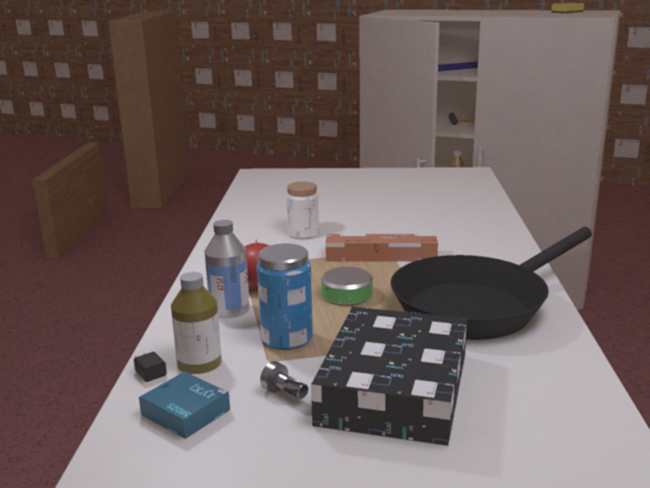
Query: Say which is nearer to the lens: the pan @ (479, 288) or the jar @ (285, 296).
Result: The jar is nearer.
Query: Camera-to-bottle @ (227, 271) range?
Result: The depth is 111.0 centimetres.
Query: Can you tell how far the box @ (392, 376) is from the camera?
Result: Estimated at 86.1 centimetres.
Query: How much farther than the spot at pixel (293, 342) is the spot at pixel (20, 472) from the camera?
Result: Something like 82.9 centimetres.
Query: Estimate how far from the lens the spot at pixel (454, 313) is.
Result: It's about 112.9 centimetres away.
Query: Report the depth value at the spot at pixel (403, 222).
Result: 153.4 centimetres or so.
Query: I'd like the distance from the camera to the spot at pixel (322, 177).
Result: Its depth is about 185.9 centimetres.
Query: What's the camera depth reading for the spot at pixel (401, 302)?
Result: About 109.6 centimetres.
